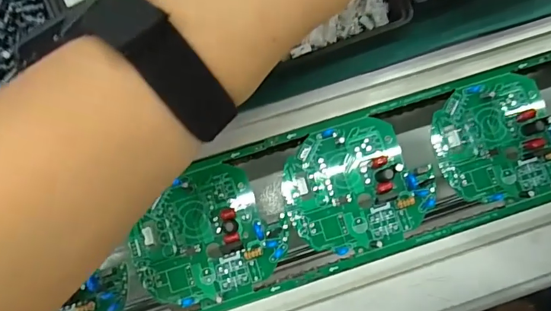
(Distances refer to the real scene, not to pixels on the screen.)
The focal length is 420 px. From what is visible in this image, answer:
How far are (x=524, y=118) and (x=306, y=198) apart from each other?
0.516ft

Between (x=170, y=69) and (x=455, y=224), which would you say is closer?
(x=170, y=69)

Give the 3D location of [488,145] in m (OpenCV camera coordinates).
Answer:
(0.143, -0.006, 0.275)

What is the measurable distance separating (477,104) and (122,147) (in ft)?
0.765

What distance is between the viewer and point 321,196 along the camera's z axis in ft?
0.890

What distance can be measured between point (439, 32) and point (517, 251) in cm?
15.1

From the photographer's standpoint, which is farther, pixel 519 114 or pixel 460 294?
pixel 519 114

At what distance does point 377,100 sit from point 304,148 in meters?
0.060

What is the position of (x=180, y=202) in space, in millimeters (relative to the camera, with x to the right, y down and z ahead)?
(-61, 30, 273)

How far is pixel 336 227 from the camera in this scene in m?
0.269

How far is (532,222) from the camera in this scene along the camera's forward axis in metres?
0.254

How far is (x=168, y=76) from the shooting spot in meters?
0.149

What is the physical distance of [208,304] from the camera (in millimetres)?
262

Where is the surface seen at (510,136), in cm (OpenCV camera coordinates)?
(15.9, -1.3, 27.6)

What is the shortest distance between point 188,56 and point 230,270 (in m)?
0.156

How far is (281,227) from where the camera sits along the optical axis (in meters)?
0.268

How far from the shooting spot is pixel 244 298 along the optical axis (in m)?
0.262

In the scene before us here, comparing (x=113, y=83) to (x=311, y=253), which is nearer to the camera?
(x=113, y=83)

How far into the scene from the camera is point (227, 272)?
10.43 inches

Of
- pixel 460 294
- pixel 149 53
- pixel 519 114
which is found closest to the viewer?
pixel 149 53

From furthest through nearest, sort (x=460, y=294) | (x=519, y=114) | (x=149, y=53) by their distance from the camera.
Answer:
(x=519, y=114) → (x=460, y=294) → (x=149, y=53)

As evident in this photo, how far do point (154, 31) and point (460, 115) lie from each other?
215 mm

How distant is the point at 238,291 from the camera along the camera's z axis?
0.263 metres
